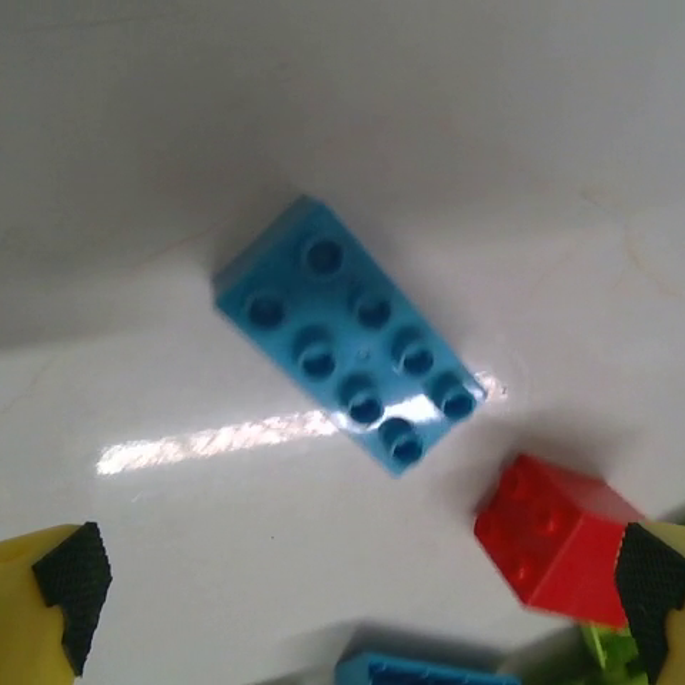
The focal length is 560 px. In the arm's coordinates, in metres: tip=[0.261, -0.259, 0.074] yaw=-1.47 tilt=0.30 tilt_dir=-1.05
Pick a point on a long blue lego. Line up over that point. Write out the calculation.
Long blue lego: pixel (306, 291)
Spot straight below the gripper: (296, 407)
Gap right in the picture ≈ 0.001 m
Gap up in the picture ≈ 0.035 m
Picture right, in the arm's axes = (cos(yaw), sin(yaw)) = (cos(-1.47), sin(-1.47)) = (0.101, -0.995)
Picture up, in the arm's axes = (-sin(yaw), cos(yaw)) = (0.995, 0.101)
Move = gap right × picture right + gap up × picture up = 0.001 × (0.101, -0.995) + 0.035 × (0.995, 0.101) = (0.035, 0.003) m
New position = tip + move = (0.261, -0.259) + (0.035, 0.003) = (0.296, -0.256) m
Length of the move = √(0.035² + 0.003²) = 0.035 m
Lined up before the move (within 0.02 m)? 0.035 ≥ 0.02, so no
